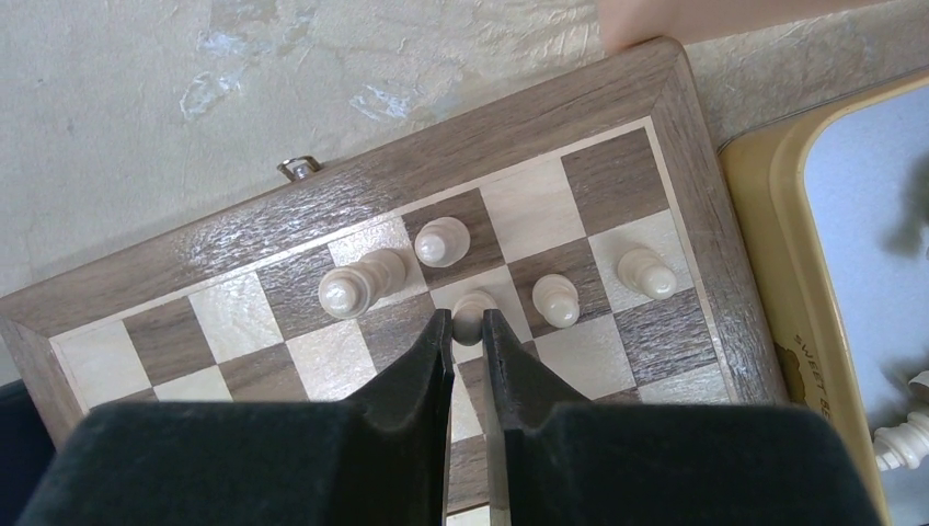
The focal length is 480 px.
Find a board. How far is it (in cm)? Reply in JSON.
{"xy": [575, 178], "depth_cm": 16.9}
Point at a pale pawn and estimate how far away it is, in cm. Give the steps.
Location: (356, 284)
Edges: (351, 264), (374, 303)
Size in pixels = √((374 − 351)² + (303 − 264)²) = 45 px
Real size ≈ 1.3 cm
Depth = focal length × real size / size in pixels = 480 × 1.3 / 45 = 13.9 cm
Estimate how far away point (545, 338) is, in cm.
17.8
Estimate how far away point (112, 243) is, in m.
0.211
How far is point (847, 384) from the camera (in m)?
0.142
